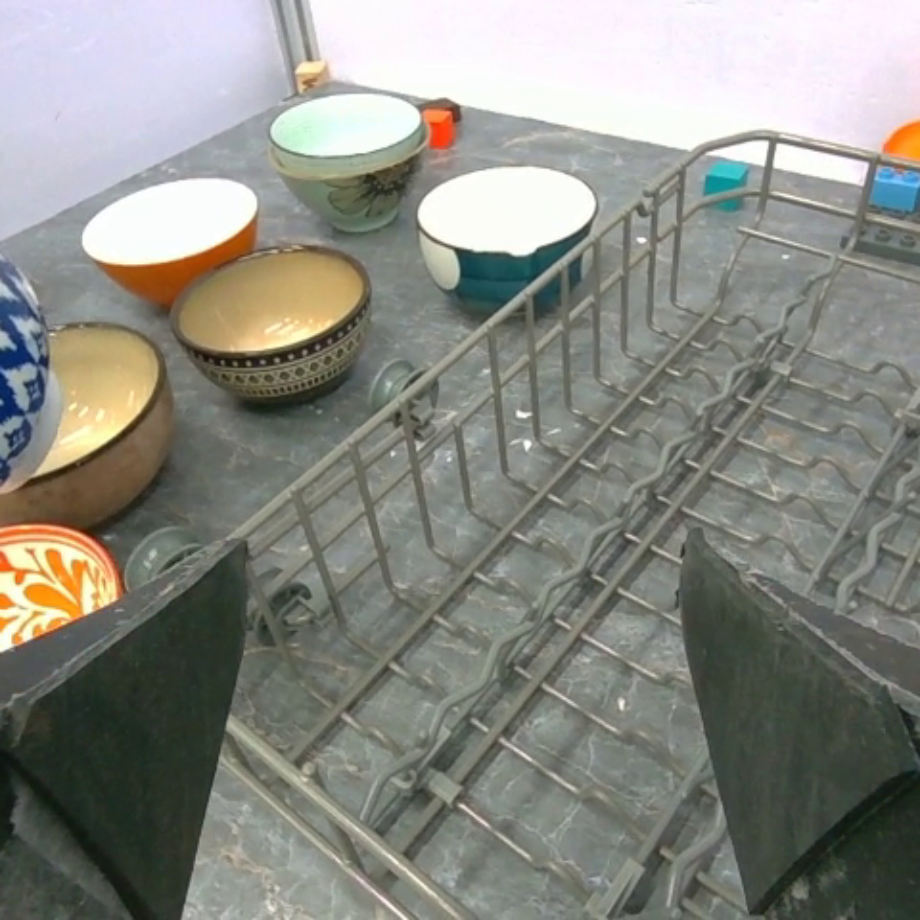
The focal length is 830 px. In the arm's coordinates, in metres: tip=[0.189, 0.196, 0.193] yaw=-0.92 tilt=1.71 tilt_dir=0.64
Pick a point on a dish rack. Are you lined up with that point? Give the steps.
Dish rack: pixel (805, 397)
Going straight down, the gripper lands: below the image
Gap right in the image ~ 0.166 m
Gap up in the image ~ 0.257 m
Image right, in the arm's axes = (cos(yaw), sin(yaw)) = (cos(-0.92), sin(-0.92)) = (0.606, -0.796)
Image up, in the arm's axes = (-sin(yaw), cos(yaw)) = (0.796, 0.606)
Move = gap right * image right + gap up * image up = 0.166 * (0.606, -0.796) + 0.257 * (0.796, 0.606) = (0.305, 0.024) m
New position = tip + move = (0.189, 0.196) + (0.305, 0.024) = (0.494, 0.220) m
Distance to move = sqrt(0.305**2 + 0.024**2) = 0.306 m
Lined up (within 0.02 m)? 0.306 >= 0.02, so no
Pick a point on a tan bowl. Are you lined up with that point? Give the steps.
Tan bowl: pixel (269, 317)
Going straight down, the gripper lands: below the image
Gap right in the image ~ -0.137 m
Gap up in the image ~ 0.333 m
Image right, in the arm's axes = (cos(yaw), sin(yaw)) = (cos(-0.92), sin(-0.92)) = (0.606, -0.796)
Image up, in the arm's axes = (-sin(yaw), cos(yaw)) = (0.796, 0.606)
Move = gap right * image right + gap up * image up = -0.137 * (0.606, -0.796) + 0.333 * (0.796, 0.606) = (0.182, 0.311) m
New position = tip + move = (0.189, 0.196) + (0.182, 0.311) = (0.371, 0.507) m
Distance to move = sqrt(0.182**2 + 0.311**2) = 0.360 m
Lined up (within 0.02 m)? 0.360 >= 0.02, so no
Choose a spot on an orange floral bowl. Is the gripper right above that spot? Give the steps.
Orange floral bowl: pixel (25, 575)
Going straight down, the gripper lands: below the image
Gap right in the image ~ -0.199 m
Gap up in the image ~ 0.123 m
Image right, in the arm's axes = (cos(yaw), sin(yaw)) = (cos(-0.92), sin(-0.92)) = (0.606, -0.796)
Image up, in the arm's axes = (-sin(yaw), cos(yaw)) = (0.796, 0.606)
Move = gap right * image right + gap up * image up = -0.199 * (0.606, -0.796) + 0.123 * (0.796, 0.606) = (-0.023, 0.233) m
New position = tip + move = (0.189, 0.196) + (-0.023, 0.233) = (0.166, 0.429) m
Distance to move = sqrt((-0.023)**2 + 0.233**2) = 0.234 m
Lined up (within 0.02 m)? 0.234 >= 0.02, so no
